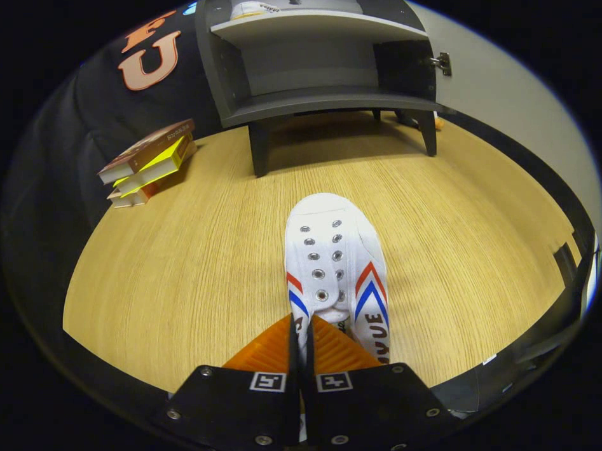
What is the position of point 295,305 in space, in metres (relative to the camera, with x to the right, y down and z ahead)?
(-0.004, 0.067, 0.143)

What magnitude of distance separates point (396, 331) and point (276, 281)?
0.125 meters

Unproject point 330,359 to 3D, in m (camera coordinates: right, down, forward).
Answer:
(0.015, 0.078, 0.085)

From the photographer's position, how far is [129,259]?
241mm

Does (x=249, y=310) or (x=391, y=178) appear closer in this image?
(x=249, y=310)

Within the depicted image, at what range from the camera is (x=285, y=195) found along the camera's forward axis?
11.39 inches

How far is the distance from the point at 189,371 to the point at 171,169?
388 millimetres

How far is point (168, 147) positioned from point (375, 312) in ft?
1.707

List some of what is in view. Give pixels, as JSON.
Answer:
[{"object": "shoe", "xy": [335, 264]}]

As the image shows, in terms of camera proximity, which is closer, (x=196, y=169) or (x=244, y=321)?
(x=244, y=321)

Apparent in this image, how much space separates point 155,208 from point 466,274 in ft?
1.611

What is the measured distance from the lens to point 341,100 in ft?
0.785

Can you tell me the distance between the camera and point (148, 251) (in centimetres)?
24.8

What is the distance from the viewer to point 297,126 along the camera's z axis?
0.502 metres

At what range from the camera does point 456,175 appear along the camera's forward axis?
27.9 cm

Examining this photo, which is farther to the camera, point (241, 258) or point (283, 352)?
point (241, 258)

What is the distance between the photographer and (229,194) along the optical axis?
313mm

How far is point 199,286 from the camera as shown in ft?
0.654
